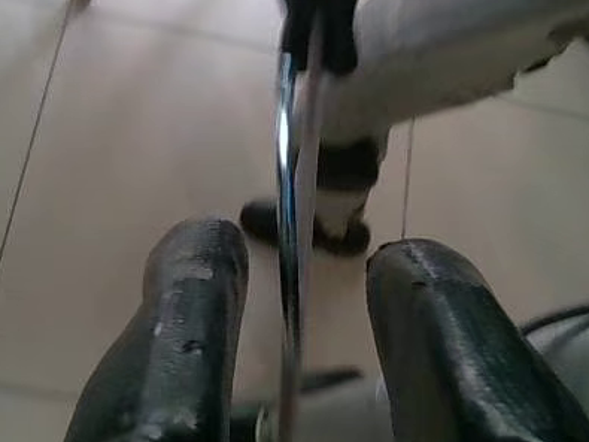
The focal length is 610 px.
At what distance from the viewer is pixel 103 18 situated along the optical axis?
2.771 feet

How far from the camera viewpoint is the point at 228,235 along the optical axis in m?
0.098

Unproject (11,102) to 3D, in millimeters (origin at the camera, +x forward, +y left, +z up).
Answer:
(804, 396, 166)

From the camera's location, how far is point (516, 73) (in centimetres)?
34.9

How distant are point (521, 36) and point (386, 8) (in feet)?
0.268

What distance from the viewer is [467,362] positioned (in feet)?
0.224

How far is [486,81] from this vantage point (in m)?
0.357

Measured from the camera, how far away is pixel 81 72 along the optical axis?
826 millimetres

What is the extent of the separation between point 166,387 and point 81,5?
0.901m

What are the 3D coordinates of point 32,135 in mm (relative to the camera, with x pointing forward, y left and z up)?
(799, 363, 118)

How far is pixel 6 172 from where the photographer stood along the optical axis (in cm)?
78.4

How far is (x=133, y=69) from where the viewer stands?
2.754ft

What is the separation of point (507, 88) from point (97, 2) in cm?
68.0

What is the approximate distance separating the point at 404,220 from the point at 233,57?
341 mm

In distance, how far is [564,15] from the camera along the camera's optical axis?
0.953 ft

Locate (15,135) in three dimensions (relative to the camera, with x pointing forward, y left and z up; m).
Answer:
(0.796, 0.385, 0.118)
